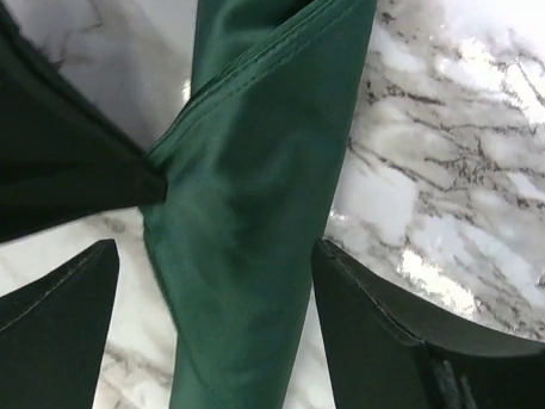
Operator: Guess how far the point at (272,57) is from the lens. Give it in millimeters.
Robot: 145 millimeters from the camera.
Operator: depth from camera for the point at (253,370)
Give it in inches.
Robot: Its depth is about 7.9 inches.
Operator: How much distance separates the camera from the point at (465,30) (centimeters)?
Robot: Depth: 16.7 centimeters.
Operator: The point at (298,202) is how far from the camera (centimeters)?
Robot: Depth: 17.2 centimeters.
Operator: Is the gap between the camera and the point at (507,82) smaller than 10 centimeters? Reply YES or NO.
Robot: NO
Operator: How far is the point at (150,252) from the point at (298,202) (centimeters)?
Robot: About 7.7 centimeters apart.
